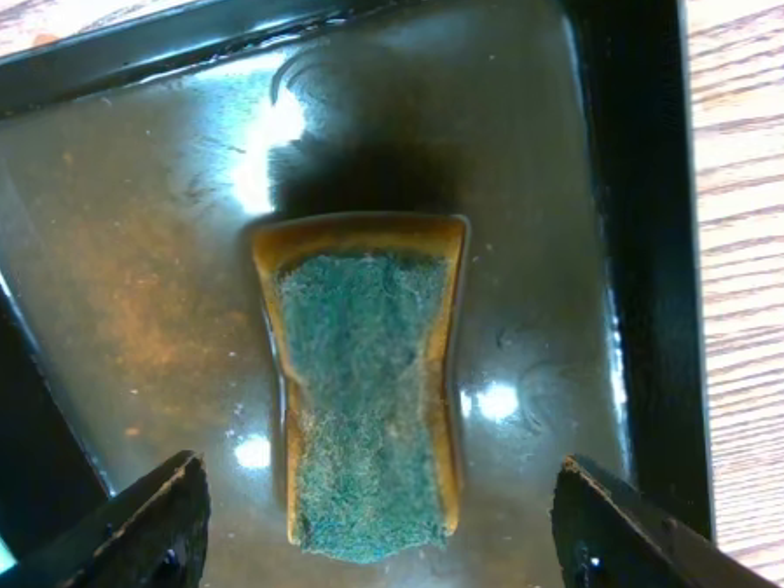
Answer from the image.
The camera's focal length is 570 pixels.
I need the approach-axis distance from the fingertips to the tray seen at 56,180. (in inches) 3 inches.
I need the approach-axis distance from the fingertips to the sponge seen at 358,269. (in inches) 2 inches.
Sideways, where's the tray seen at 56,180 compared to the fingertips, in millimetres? Roughly 89 millimetres left for the tray seen at 56,180.
